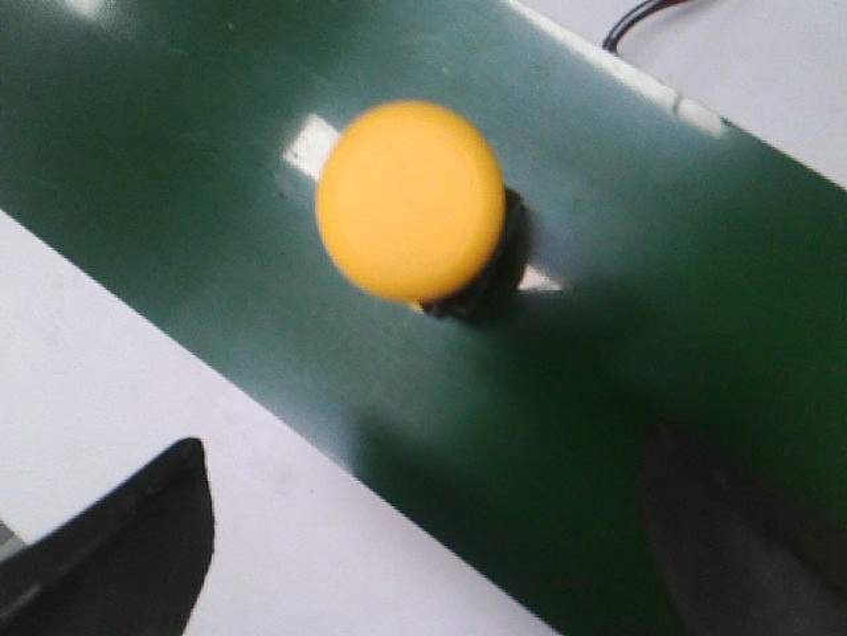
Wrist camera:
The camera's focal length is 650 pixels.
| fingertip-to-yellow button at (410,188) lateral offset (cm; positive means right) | -0.4 |
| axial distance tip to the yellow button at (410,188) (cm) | 1.8 |
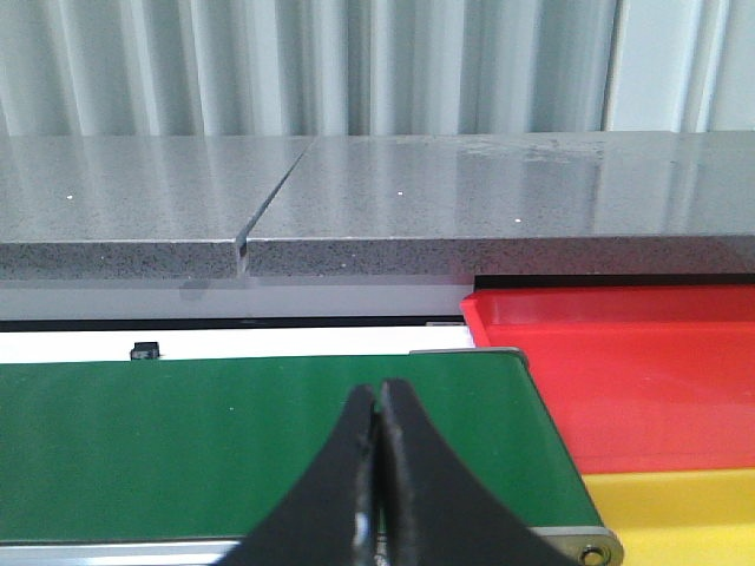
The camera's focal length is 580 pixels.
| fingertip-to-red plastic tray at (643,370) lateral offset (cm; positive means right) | 22.0 |
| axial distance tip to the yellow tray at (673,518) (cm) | 15.5 |
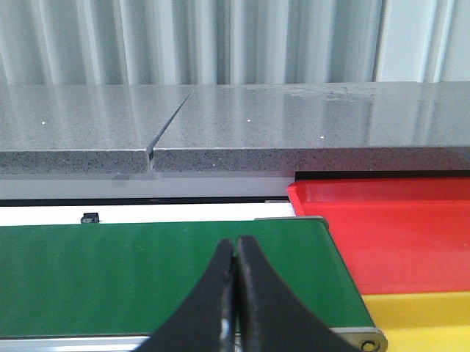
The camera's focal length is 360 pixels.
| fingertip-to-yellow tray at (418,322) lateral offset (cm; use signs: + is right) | 16.4 |
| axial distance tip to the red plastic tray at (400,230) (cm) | 32.0 |
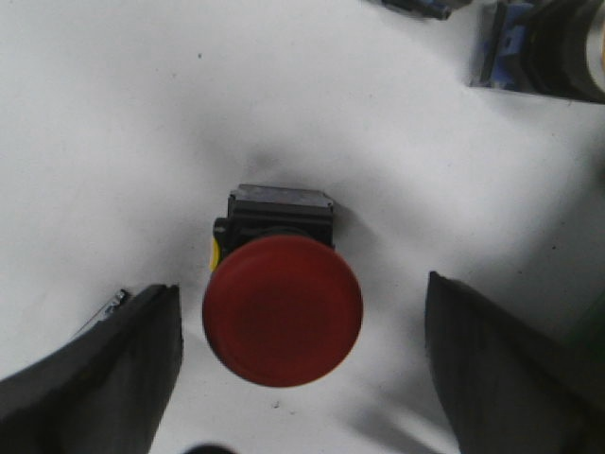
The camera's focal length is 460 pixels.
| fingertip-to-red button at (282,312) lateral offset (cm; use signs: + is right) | -0.5 |
